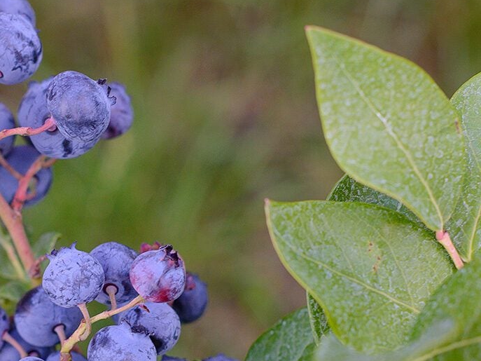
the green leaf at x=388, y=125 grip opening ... 2.2 cm.
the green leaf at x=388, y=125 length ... 4.0 cm.
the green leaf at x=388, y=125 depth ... 21.3 cm.
